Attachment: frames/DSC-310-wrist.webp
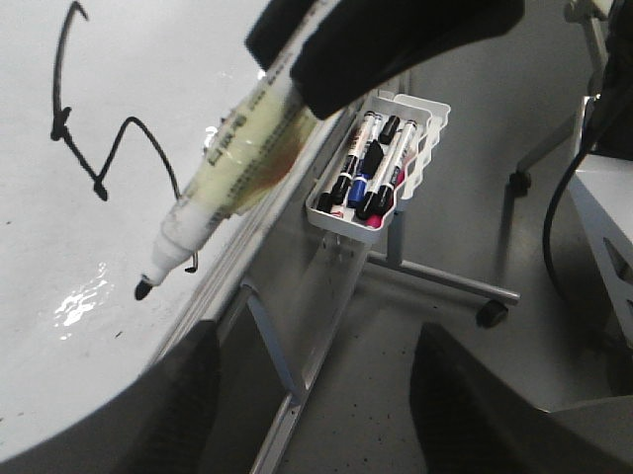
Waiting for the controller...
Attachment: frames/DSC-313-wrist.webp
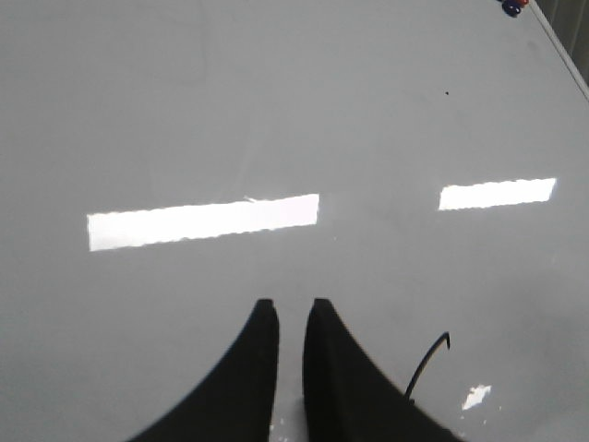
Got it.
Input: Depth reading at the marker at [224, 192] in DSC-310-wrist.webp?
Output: About 163 millimeters.
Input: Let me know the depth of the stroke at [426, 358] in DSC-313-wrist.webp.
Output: About 329 millimeters.
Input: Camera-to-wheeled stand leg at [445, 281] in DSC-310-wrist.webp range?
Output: About 1241 millimeters.
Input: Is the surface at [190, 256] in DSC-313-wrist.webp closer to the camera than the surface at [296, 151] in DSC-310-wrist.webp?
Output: No.
